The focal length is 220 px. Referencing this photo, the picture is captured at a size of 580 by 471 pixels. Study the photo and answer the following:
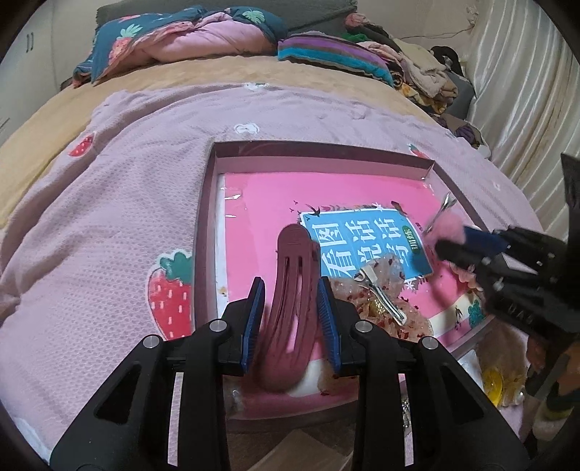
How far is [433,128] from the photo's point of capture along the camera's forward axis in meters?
0.504

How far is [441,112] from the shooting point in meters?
1.278

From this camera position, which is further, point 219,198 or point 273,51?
point 273,51

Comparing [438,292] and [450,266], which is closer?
[438,292]

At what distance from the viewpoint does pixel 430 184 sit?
0.922 feet

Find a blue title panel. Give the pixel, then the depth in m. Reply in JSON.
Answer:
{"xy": [363, 243], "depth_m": 0.190}

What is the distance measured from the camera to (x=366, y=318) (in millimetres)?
124

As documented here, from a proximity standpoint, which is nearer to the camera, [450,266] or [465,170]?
[450,266]

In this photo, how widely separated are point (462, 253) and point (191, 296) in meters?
0.182

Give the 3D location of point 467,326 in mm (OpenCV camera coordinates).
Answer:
(173, 93, 149)

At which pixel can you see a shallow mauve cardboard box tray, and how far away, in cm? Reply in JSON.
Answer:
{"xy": [326, 150], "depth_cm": 23.3}

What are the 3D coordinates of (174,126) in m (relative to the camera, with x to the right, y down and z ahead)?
(-0.159, -0.145, 0.255)

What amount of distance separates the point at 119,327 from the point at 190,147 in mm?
203

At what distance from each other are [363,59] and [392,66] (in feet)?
1.783

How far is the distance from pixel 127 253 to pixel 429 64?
77.57 inches

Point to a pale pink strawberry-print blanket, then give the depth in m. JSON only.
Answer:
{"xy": [127, 203], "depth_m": 0.163}

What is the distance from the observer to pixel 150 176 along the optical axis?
0.185 metres

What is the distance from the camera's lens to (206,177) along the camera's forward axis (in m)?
0.168

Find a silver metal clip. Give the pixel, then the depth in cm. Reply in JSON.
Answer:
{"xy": [381, 294], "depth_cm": 13.2}

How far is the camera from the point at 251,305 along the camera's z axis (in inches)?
3.70

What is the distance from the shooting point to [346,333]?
0.077 m
